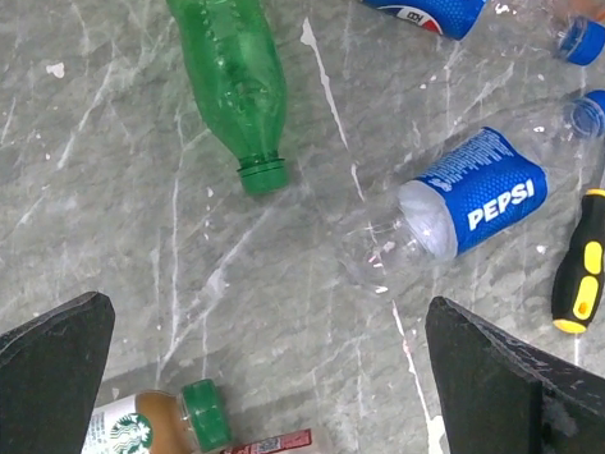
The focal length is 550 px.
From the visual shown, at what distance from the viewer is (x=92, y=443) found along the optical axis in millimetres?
294

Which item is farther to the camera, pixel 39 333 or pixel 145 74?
pixel 145 74

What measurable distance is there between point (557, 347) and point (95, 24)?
0.395 metres

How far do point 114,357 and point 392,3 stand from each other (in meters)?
0.300

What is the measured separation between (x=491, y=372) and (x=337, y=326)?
273 millimetres

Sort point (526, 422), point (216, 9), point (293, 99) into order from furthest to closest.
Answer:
point (293, 99) → point (216, 9) → point (526, 422)

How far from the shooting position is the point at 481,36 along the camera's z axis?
0.393 meters

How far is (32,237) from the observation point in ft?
1.170

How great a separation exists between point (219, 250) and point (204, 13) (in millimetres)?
149

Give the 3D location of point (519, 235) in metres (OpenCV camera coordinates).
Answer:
(0.156, 0.007, 0.399)

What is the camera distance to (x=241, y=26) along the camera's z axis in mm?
336

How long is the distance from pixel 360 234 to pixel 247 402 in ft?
0.444

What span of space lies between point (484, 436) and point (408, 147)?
31.2 cm

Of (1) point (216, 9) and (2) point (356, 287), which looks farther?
(2) point (356, 287)

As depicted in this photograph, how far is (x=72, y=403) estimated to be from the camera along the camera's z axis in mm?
120

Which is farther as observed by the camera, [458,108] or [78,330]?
[458,108]

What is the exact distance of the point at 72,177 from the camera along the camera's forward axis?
366 millimetres

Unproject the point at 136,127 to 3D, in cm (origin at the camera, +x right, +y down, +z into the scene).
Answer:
(-11.4, -6.8, 37.7)

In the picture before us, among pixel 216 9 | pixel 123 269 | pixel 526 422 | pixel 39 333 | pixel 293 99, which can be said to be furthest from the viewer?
pixel 293 99

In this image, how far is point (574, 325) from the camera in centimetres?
36.4

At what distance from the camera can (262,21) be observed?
0.348 meters

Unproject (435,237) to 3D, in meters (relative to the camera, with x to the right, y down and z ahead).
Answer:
(0.082, 0.007, 0.345)

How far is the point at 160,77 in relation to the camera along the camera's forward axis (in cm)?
38.5
